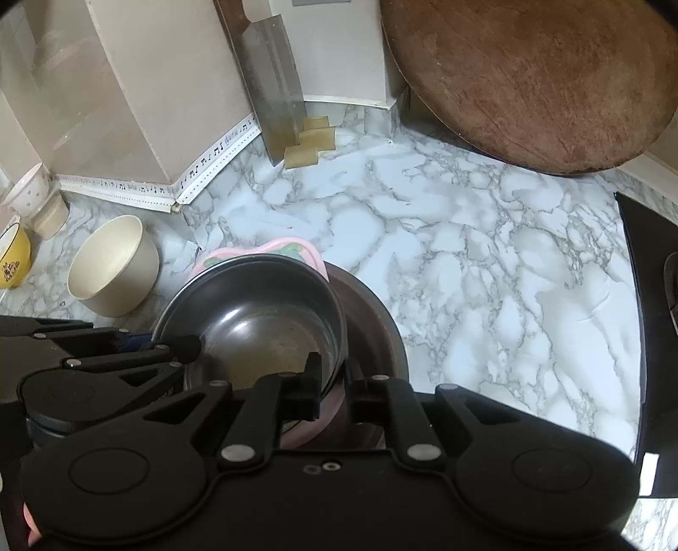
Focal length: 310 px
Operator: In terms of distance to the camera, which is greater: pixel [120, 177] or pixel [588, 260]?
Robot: In this photo, of pixel [120, 177] and pixel [588, 260], the more distant one is pixel [120, 177].
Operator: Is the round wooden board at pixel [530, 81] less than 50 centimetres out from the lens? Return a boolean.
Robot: true
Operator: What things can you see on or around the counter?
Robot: Bowls, a cleaver, a round brown board
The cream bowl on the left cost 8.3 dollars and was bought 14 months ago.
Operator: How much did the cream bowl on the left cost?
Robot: The cream bowl cost 8.3 dollars.
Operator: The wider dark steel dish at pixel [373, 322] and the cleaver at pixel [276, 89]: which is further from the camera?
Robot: In terms of distance to the camera, between the wider dark steel dish at pixel [373, 322] and the cleaver at pixel [276, 89] the larger belongs to the cleaver.
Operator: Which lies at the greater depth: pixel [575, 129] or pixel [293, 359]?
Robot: Of the two, pixel [575, 129] and pixel [293, 359], the farther is pixel [575, 129].
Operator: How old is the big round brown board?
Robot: Can't tell from the photo
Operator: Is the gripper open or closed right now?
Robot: Nearly closed
